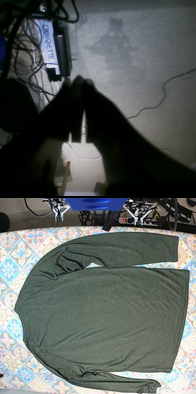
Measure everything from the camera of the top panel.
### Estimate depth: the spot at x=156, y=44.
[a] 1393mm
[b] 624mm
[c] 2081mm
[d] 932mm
[b]

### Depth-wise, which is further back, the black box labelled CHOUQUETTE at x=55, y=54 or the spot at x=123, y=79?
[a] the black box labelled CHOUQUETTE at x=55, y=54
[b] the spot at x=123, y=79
[b]

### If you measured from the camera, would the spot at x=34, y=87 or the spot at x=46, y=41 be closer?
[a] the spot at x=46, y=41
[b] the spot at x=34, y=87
[a]

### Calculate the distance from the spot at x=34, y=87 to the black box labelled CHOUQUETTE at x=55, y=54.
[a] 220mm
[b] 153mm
[a]

